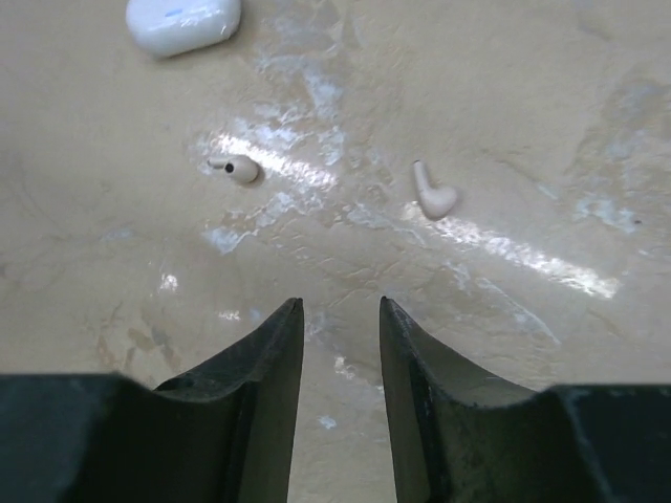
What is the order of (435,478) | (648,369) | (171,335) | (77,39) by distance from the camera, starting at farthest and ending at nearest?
(77,39), (171,335), (648,369), (435,478)

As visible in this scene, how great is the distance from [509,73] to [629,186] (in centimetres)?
8.2

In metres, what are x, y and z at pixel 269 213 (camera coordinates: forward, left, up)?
(0.233, 0.042, 0.025)

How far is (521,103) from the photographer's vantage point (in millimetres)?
211

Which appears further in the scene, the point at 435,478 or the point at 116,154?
the point at 116,154

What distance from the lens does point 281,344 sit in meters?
0.10

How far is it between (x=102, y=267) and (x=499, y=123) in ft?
0.80

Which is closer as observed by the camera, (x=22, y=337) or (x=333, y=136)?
(x=333, y=136)

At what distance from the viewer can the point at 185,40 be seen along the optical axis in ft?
0.75

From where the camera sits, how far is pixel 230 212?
0.24 metres

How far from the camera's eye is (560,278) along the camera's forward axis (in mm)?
204

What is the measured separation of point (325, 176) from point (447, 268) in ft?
0.27

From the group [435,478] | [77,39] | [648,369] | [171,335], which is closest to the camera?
[435,478]

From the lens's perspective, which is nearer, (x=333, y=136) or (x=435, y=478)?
(x=435, y=478)

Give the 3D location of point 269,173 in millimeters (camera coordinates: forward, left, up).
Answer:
(234, 42, 48)

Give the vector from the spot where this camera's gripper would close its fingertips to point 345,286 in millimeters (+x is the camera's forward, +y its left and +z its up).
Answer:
(73, -2, 2)

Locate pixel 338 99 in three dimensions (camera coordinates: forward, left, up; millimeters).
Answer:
(229, 3, 88)

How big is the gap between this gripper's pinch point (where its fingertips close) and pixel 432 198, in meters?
0.09

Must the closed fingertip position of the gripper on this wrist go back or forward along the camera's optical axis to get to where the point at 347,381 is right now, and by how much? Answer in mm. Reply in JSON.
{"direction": "forward", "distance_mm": 71}

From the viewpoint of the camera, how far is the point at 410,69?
0.730 ft

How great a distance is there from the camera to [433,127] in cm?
21.9

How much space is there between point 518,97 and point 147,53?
8.67 inches

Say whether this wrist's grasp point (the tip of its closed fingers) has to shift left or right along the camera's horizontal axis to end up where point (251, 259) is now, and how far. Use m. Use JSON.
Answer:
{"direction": "left", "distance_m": 0.051}

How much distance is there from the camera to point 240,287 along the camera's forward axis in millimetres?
234

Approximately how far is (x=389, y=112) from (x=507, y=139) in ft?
0.21

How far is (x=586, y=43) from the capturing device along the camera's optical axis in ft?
0.68

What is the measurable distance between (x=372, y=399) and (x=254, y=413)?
15.5cm
